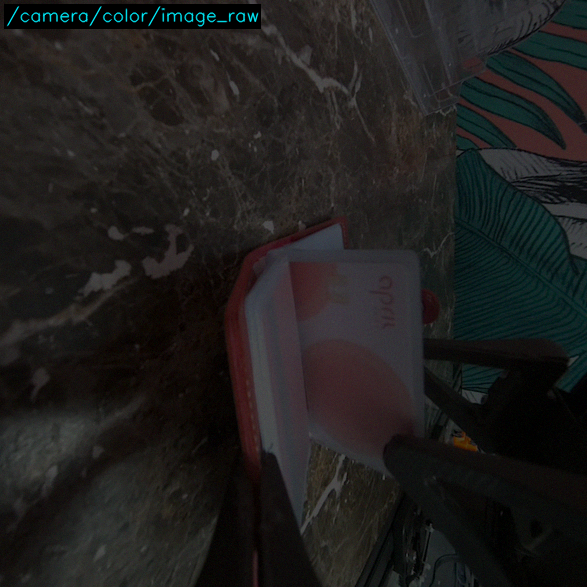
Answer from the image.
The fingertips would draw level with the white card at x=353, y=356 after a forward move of forty-three millimetres.
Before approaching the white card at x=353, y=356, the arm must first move forty-one millimetres to the right and five millimetres up.
